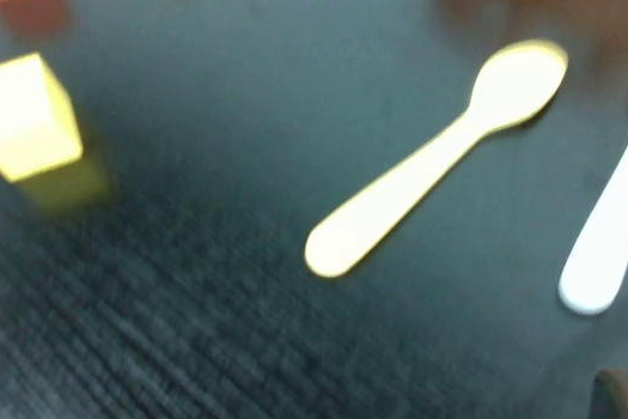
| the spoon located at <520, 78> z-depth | 35.0cm |
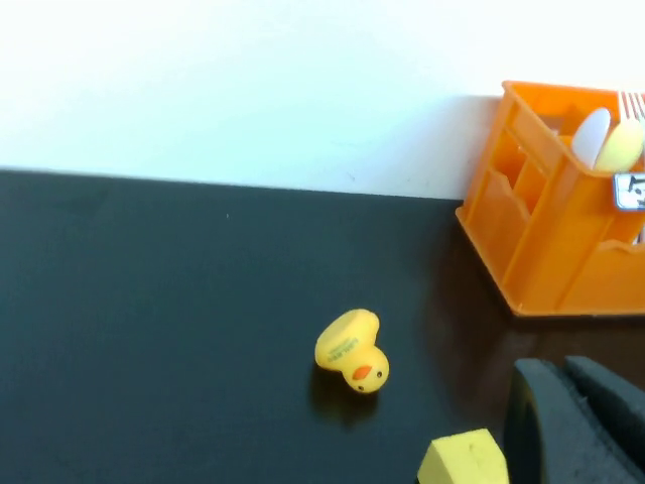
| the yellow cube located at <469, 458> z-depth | 32.6cm |
